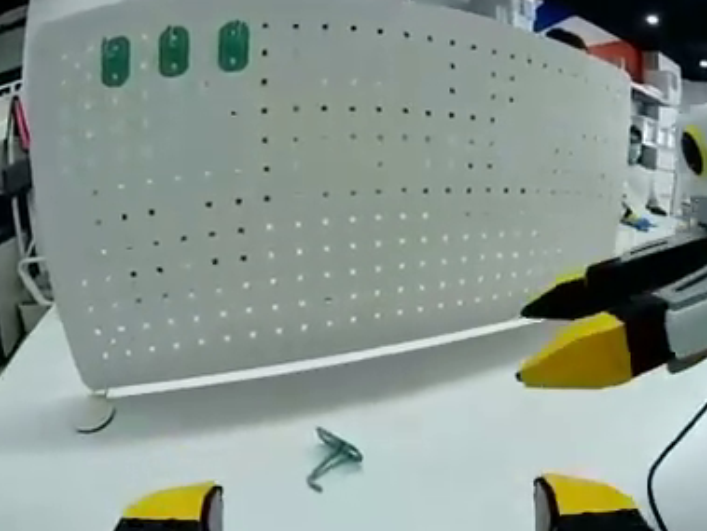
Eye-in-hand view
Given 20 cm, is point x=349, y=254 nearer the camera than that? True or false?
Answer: False.
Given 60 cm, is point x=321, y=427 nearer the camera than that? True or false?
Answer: True.
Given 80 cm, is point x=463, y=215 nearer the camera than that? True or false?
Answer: True.
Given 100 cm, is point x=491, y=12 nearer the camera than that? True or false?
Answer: False.
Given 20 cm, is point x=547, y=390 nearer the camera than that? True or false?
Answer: False.
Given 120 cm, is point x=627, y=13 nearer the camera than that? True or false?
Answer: False.
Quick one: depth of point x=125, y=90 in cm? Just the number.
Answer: 26.6
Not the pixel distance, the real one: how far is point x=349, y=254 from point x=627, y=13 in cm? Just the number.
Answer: 469.5
